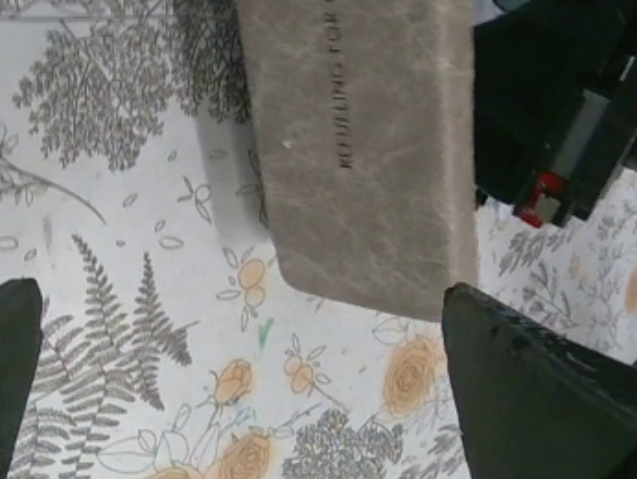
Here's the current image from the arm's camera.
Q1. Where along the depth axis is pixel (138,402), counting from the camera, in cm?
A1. 25.5 cm

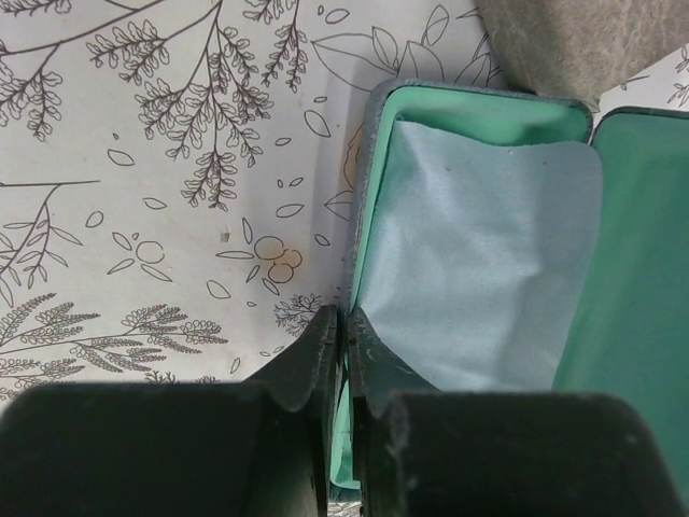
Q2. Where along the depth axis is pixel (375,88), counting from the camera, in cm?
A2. 12.2 cm

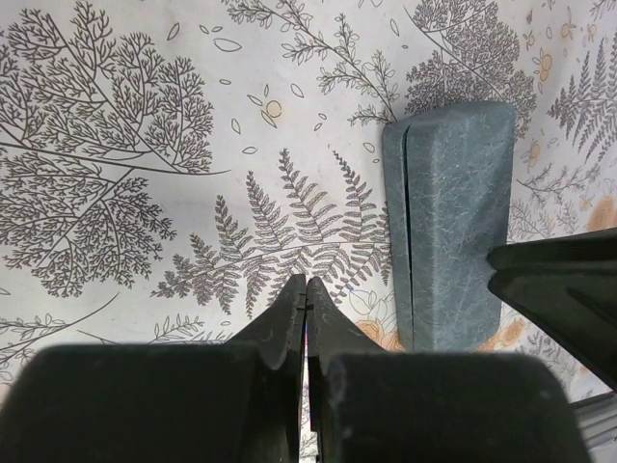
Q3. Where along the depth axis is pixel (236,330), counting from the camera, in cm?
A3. 8.9 cm

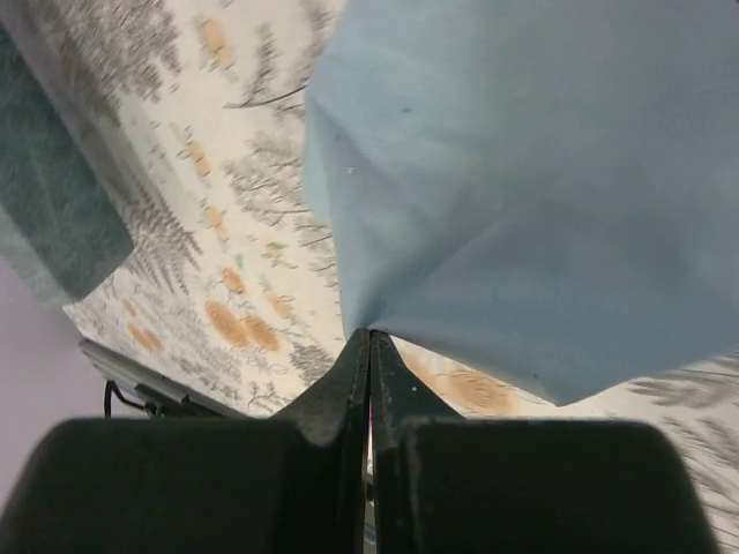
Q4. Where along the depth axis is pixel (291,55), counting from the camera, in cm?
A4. 14.6 cm

